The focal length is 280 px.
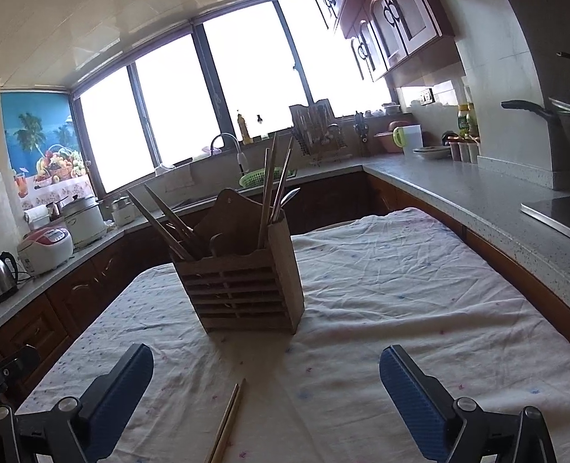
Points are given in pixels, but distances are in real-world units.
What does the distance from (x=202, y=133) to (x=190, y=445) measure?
2.158 metres

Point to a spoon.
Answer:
[289,196]

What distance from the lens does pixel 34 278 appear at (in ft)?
3.274

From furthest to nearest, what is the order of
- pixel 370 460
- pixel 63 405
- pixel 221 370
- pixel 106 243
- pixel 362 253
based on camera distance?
pixel 106 243 → pixel 362 253 → pixel 221 370 → pixel 370 460 → pixel 63 405

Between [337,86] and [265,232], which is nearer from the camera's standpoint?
[265,232]

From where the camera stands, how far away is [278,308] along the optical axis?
1.062 feet

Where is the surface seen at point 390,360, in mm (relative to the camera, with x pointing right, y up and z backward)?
(43, -50, -97)

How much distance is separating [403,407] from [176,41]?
8.406ft

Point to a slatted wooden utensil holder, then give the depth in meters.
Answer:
[245, 285], 0.327 meters

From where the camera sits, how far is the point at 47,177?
153.5 cm

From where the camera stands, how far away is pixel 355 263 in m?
0.464

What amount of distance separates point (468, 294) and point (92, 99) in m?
2.901

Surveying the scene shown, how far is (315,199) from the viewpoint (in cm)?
138.9

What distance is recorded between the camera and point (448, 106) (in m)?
1.171

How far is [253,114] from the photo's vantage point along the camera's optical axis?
1898 mm

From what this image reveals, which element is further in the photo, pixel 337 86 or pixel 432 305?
pixel 337 86

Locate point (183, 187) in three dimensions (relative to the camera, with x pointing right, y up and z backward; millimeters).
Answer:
(-736, 338, -1943)

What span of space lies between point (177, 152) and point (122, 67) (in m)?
1.021

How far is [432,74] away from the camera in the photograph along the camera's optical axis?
3.954ft

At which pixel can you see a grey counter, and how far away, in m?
(485, 191), 0.508 m
